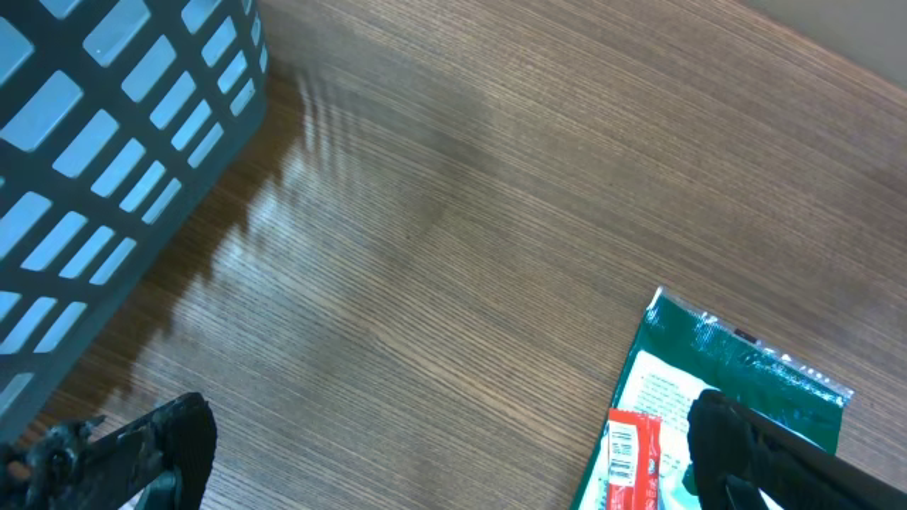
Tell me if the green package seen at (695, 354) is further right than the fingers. Yes.
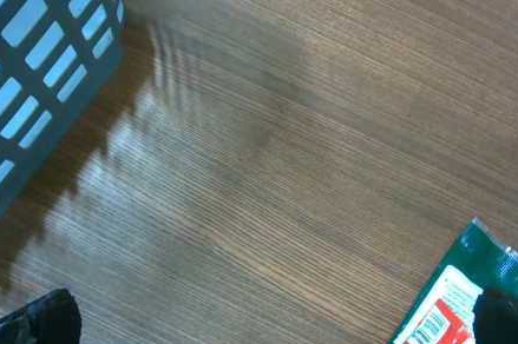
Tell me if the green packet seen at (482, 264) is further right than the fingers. Yes.
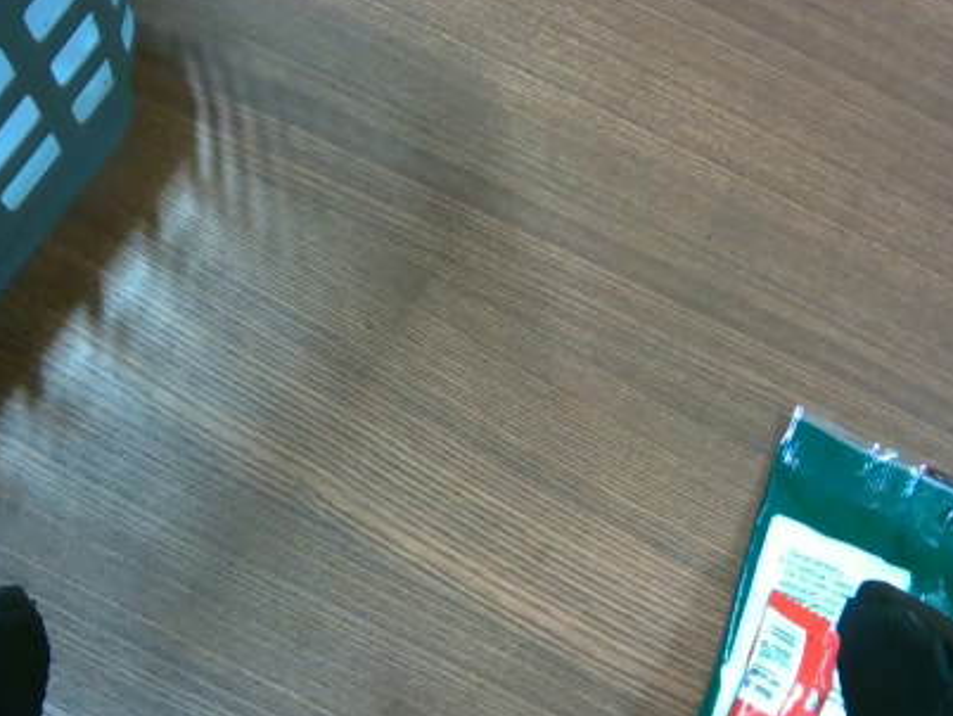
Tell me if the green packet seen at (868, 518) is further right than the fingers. Yes.
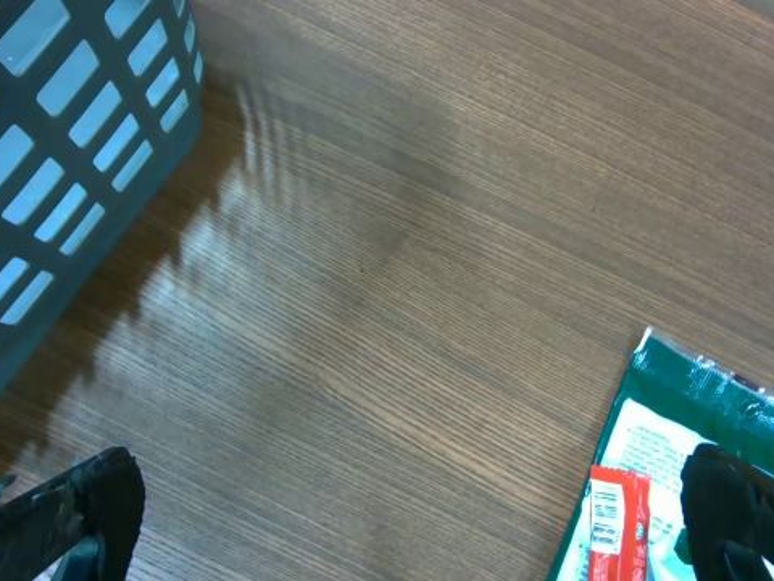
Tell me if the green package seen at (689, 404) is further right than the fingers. Yes.
